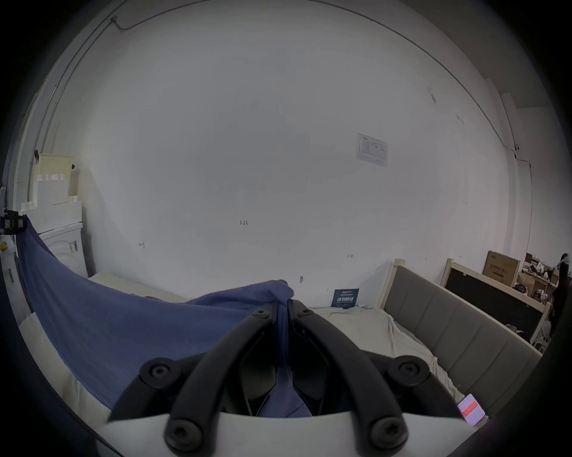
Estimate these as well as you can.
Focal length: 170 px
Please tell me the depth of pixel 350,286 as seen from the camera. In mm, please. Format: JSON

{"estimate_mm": 969}

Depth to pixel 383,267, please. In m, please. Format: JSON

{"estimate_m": 0.981}

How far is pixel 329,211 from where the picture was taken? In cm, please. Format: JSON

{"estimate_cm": 87.4}

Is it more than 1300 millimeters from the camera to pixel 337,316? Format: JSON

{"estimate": false}

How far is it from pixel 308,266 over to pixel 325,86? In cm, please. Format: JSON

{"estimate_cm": 106.3}

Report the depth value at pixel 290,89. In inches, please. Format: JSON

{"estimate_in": 28.8}

